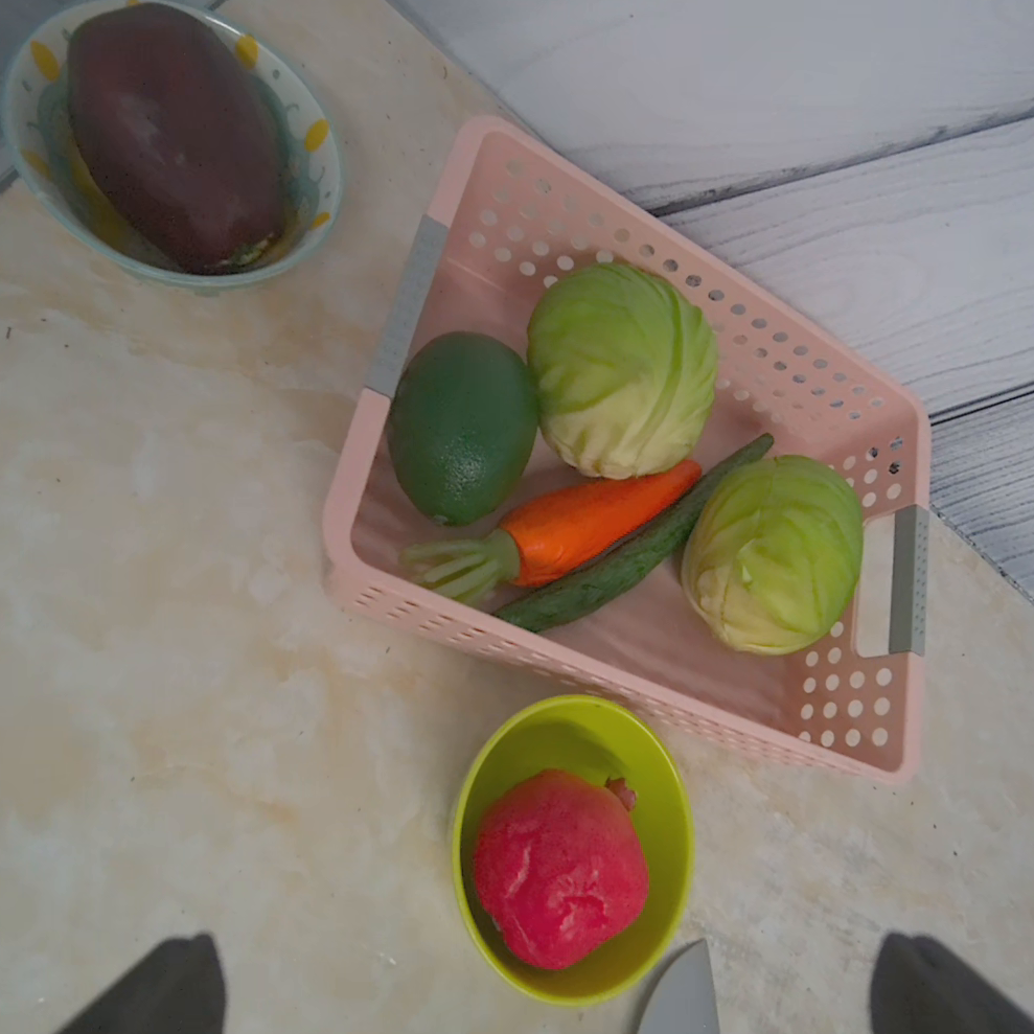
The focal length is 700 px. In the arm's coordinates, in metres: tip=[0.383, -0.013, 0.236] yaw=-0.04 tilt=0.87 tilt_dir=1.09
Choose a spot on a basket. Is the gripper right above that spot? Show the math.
Basket: at (520, 219)
Going straight down, the gripper lands at: (278, 832)
Error right in the image ~ 0.080 m
Error up in the image ~ 0.263 m
Image right, in the arm's axes = (cos(yaw), sin(yaw)) = (cos(-0.04), sin(-0.04)) = (0.999, -0.040)
Image up, in the arm's axes = (-sin(yaw), cos(yaw)) = (0.040, 0.999)
Move = error right * image right + error up * image up = 0.080 * (0.999, -0.040) + 0.263 * (0.040, 0.999) = (0.090, 0.260) m
Target = tip + move = (0.383, -0.013) + (0.090, 0.260) = (0.473, 0.247) m
Distance to move = sqrt(0.090**2 + 0.260**2) = 0.275 m
Lined up (within 0.02 m)? 0.275 >= 0.02, so no
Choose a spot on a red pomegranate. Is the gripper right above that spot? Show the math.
Red pomegranate: at (561, 872)
Going straight down, the gripper lands at: (278, 832)
Error right in the image ~ 0.089 m
Error up in the image ~ -0.010 m
Image right, in the arm's axes = (cos(yaw), sin(yaw)) = (cos(-0.04), sin(-0.04)) = (0.999, -0.040)
Image up, in the arm's axes = (-sin(yaw), cos(yaw)) = (0.040, 0.999)
Move = error right * image right + error up * image up = 0.089 * (0.999, -0.040) + (-0.010) * (0.040, 0.999) = (0.089, -0.014) m
Target = tip + move = (0.383, -0.013) + (0.089, -0.014) = (0.472, -0.027) m
Distance to move = sqrt(0.089**2 + (-0.014)**2) = 0.090 m
Lined up (within 0.02 m)? 0.090 >= 0.02, so no
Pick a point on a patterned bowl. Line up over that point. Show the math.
Patterned bowl: at (39, 84)
Going straight down, the gripper lands at: (278, 832)
Error right in the image ~ -0.117 m
Error up in the image ~ 0.252 m
Image right, in the arm's axes = (cos(yaw), sin(yaw)) = (cos(-0.04), sin(-0.04)) = (0.999, -0.040)
Image up, in the arm's axes = (-sin(yaw), cos(yaw)) = (0.040, 0.999)
Move = error right * image right + error up * image up = -0.117 * (0.999, -0.040) + 0.252 * (0.040, 0.999) = (-0.107, 0.256) m
Target = tip + move = (0.383, -0.013) + (-0.107, 0.256) = (0.276, 0.243) m
Distance to move = sqrt((-0.107)**2 + 0.256**2) = 0.277 m
Lined up before the move (within 0.02 m)? 0.277 >= 0.02, so no
